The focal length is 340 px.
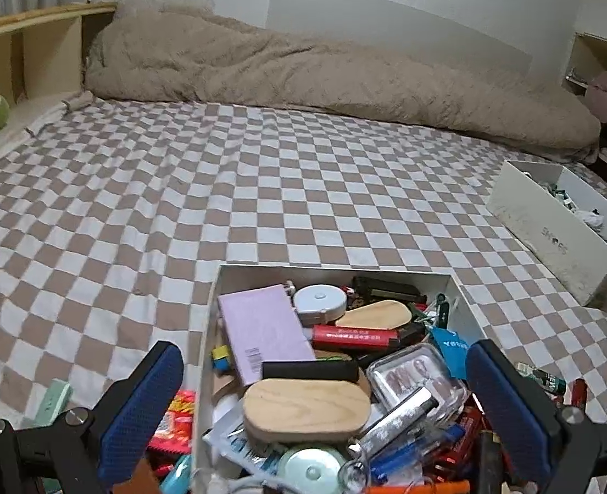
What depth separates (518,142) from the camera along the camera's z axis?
95.7 centimetres

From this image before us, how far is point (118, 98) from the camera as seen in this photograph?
808mm

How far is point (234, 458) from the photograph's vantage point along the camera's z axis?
0.663ft

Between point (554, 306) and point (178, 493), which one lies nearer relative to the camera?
point (178, 493)

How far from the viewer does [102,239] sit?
404 mm

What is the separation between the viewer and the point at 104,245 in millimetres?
396

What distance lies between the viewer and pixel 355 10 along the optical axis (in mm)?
1006

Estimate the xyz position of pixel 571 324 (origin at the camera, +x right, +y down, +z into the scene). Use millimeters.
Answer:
(400, 118, 381)

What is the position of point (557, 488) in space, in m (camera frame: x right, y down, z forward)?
(0.048, 0.047, 0.038)

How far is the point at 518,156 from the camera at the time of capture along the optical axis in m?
0.947

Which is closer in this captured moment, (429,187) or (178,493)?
(178,493)

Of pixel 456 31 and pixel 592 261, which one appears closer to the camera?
pixel 592 261

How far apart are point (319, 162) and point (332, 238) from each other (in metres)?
0.245

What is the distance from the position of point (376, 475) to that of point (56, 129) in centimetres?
88.6

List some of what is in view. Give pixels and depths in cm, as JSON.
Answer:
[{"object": "lilac card box", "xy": [262, 338], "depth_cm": 27.6}, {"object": "red lighter", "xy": [352, 338], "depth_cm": 28.5}, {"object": "mint strip", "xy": [50, 401], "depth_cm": 20.9}]

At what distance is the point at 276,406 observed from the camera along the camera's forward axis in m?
0.213

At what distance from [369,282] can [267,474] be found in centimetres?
22.4

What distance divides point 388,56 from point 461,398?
3.485 ft
